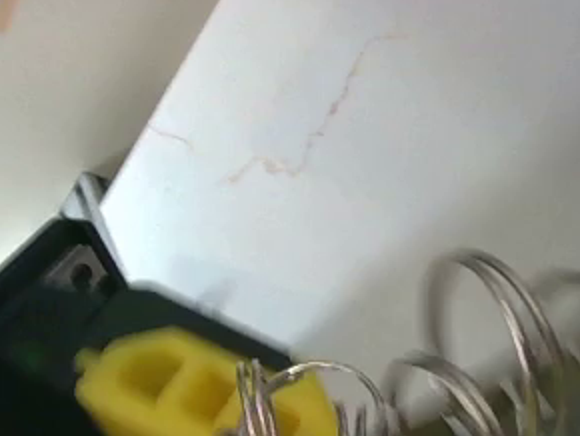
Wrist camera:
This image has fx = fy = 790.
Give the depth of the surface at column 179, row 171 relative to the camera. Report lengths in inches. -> Depth: 22.1 inches.
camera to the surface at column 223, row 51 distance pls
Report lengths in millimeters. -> Roughly 563 millimeters from the viewpoint.
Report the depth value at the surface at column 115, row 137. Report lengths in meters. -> Estimated at 0.675 meters.
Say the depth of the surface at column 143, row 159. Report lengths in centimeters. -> Approximately 61.1 centimeters.
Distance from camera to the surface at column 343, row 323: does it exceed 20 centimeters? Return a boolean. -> true
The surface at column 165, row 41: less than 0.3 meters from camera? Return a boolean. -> false
